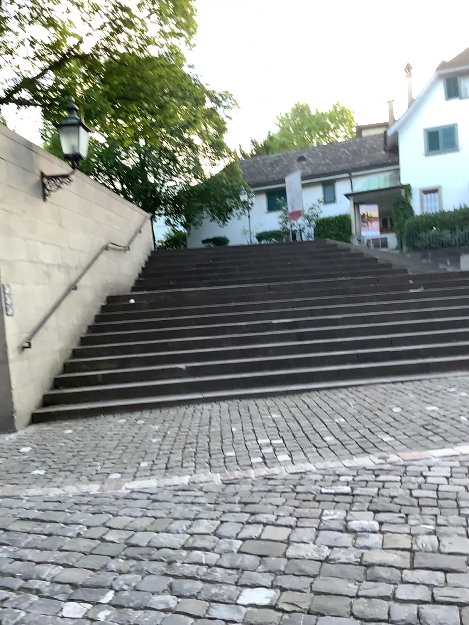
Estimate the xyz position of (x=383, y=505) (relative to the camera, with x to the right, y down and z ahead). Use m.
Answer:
(0.87, 1.16, 3.02)

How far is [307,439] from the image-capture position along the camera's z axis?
14.5ft

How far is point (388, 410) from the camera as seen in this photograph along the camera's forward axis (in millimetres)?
4977

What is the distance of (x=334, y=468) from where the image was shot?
3699mm

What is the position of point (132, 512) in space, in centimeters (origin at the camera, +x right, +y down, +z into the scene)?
(-63, 129, 324)

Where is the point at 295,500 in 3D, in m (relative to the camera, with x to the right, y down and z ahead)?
(0.38, 1.20, 3.20)

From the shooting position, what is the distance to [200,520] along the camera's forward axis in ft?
10.00

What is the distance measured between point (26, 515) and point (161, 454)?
127 centimetres

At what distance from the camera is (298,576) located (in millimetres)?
2361

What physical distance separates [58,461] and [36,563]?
5.78ft

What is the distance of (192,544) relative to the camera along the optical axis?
2754 millimetres

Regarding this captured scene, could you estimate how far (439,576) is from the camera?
225 centimetres

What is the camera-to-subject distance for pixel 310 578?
2.33m

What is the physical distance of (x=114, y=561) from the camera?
2.65 meters
